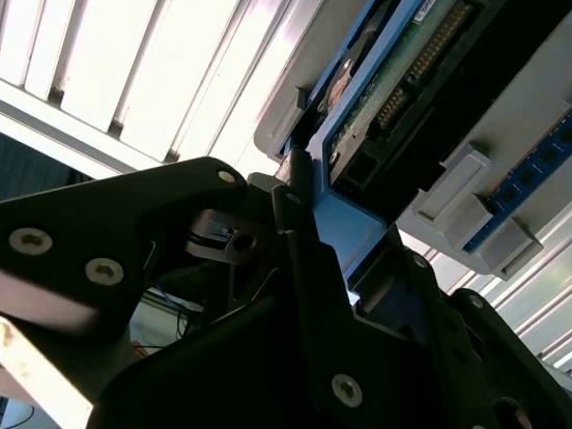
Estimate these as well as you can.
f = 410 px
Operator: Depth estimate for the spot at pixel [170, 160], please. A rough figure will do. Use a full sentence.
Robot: The spot at pixel [170, 160] sits 28 centimetres from the camera.
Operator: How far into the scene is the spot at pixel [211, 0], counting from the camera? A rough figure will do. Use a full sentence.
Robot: Judging by eye, the spot at pixel [211, 0] is 23 centimetres from the camera.
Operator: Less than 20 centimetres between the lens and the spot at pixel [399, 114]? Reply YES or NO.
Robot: YES
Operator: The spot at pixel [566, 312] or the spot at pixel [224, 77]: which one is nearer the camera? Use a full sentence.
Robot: Of the spot at pixel [566, 312] and the spot at pixel [224, 77], nearest the camera position is the spot at pixel [224, 77].
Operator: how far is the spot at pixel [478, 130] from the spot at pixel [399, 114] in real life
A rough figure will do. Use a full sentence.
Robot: distance from the spot at pixel [399, 114] to the spot at pixel [478, 130] is roughly 17 centimetres
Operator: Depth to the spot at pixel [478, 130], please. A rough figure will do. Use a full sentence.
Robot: The camera sees the spot at pixel [478, 130] at a depth of 25 centimetres.
